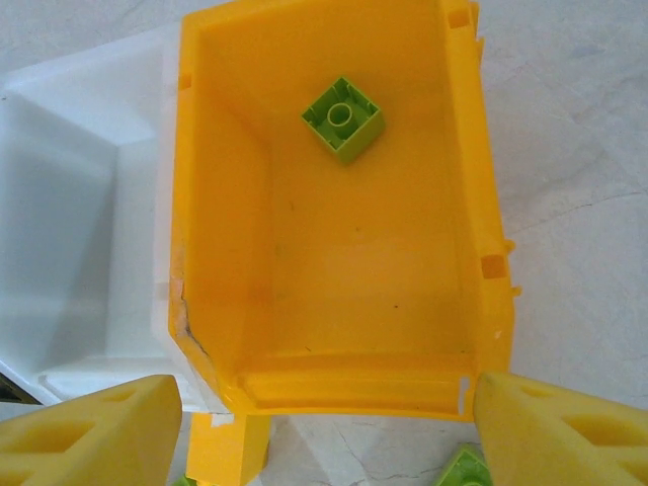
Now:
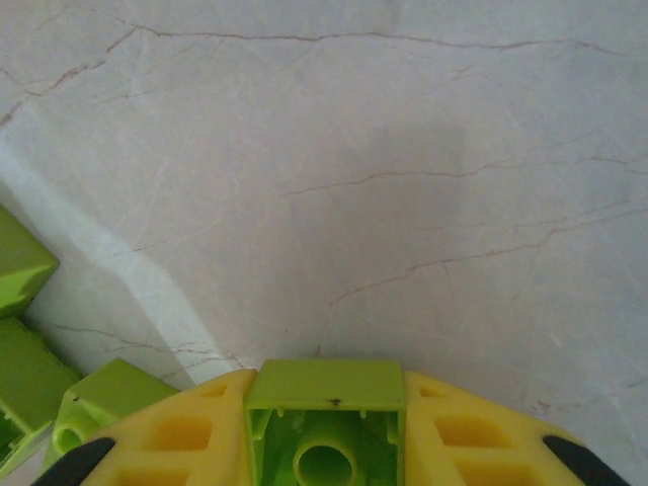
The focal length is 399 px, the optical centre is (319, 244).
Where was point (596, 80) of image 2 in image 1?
out of view
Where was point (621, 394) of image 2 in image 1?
out of view
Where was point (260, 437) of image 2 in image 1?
on the gripper
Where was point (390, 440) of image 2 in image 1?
on the gripper
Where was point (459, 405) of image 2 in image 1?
on the gripper
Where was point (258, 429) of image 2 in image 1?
on the gripper
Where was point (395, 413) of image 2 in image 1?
on the gripper
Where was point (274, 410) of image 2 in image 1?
on the gripper
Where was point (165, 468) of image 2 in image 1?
on the gripper
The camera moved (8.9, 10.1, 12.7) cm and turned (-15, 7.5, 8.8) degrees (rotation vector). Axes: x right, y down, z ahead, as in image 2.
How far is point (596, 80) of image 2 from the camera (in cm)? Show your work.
Match in image 1: out of view, so can't triangulate
Depth ≈ 8.1 cm
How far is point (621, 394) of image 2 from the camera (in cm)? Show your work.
Match in image 1: out of view, so can't triangulate
Depth ≈ 9.1 cm
